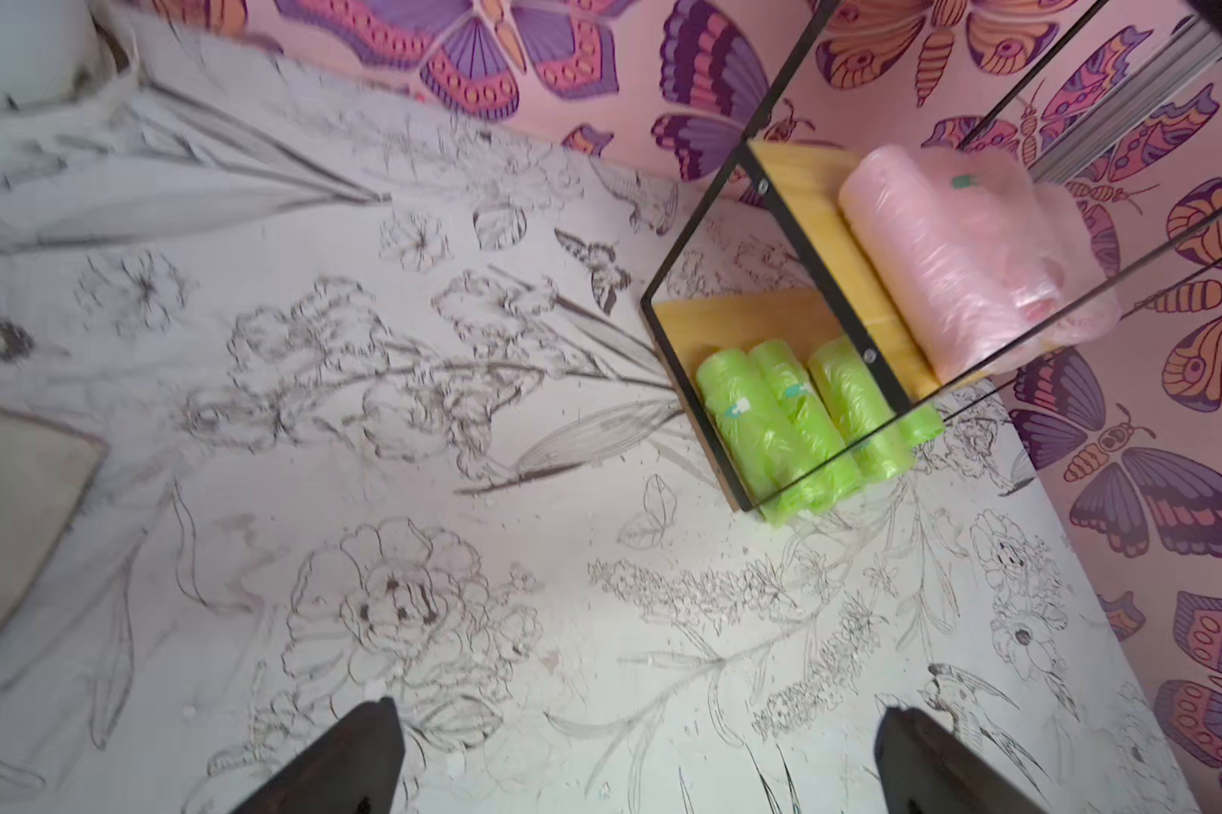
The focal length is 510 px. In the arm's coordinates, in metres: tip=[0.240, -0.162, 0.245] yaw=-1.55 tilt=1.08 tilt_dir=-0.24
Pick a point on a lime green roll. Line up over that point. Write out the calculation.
Lime green roll: at (850, 392)
Where the gripper would land: (461, 766)
Offset right in the image ≈ 0.295 m
Offset up in the image ≈ 0.284 m
Image right, in the arm's axes = (cos(yaw), sin(yaw)) = (cos(-1.55), sin(-1.55)) = (0.021, -1.000)
Image up, in the arm's axes = (-sin(yaw), cos(yaw)) = (1.000, 0.021)
Move = offset right × image right + offset up × image up = 0.295 × (0.021, -1.000) + 0.284 × (1.000, 0.021) = (0.290, -0.289) m
Target = tip + move = (0.240, -0.162) + (0.290, -0.289) = (0.530, -0.451) m
Distance to move = √(0.290² + (-0.289)²) = 0.409 m
Lined up before the move (within 0.02 m)? 0.409 ≥ 0.02, so no
